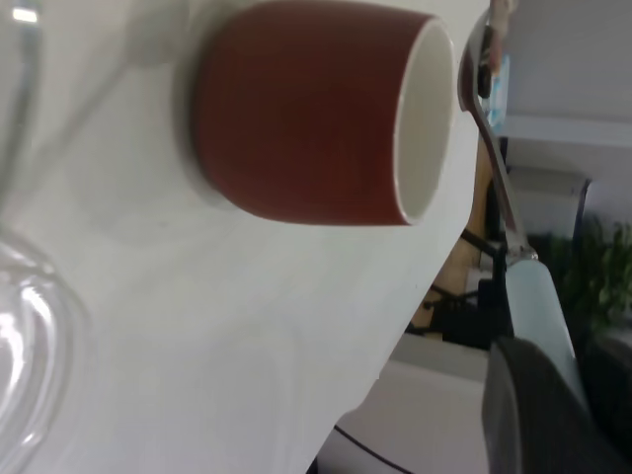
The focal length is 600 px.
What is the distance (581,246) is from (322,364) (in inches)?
163.93

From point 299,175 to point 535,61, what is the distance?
1.338 m

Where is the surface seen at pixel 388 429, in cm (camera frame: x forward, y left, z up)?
(203.2, -22.0, -62.0)

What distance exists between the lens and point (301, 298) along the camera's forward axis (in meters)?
0.379

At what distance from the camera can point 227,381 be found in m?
0.314

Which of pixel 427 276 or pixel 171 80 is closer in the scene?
pixel 171 80

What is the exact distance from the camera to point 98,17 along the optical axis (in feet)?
0.652

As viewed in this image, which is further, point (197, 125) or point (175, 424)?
point (175, 424)

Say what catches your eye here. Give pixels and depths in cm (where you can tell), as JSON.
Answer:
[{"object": "spoon", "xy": [500, 188]}, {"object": "red cup", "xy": [306, 119], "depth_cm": 21.6}]

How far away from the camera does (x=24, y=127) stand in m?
0.181

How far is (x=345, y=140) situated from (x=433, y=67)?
0.063 m

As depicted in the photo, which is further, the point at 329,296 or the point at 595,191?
the point at 595,191

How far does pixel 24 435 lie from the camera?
0.658 ft

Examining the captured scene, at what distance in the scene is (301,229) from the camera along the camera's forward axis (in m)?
0.362

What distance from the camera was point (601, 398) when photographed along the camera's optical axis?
98 mm

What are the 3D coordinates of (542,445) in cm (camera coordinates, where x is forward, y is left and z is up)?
(9.0, -3.2, -3.0)

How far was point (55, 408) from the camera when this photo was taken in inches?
8.30
